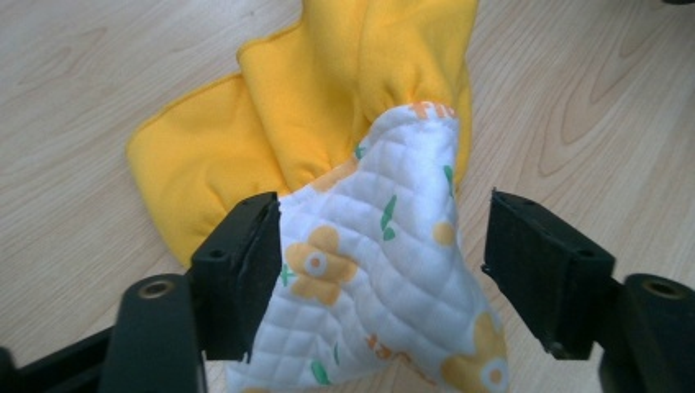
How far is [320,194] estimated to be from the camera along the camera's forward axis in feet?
0.443

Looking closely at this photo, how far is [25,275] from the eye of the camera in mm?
168

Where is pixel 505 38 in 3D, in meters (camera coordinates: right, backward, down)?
(0.107, -0.239, -0.107)

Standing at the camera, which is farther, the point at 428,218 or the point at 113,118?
the point at 113,118

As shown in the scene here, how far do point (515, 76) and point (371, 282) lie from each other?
193mm

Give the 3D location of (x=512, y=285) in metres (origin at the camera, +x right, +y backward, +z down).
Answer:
(0.042, -0.090, 0.023)

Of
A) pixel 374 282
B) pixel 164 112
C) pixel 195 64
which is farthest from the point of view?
pixel 195 64

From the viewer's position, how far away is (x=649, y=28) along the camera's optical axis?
0.246 m

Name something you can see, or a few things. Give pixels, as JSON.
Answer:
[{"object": "cloth", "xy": [328, 123]}]

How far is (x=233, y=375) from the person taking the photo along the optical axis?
144 mm

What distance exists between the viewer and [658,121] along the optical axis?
215 millimetres

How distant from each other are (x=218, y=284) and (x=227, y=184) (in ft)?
0.289

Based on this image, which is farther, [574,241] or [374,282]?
[374,282]

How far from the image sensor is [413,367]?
94 millimetres

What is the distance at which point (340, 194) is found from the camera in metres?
0.123

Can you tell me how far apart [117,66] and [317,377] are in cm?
21.7

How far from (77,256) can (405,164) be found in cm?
17.1

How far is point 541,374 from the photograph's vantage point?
15.8 centimetres
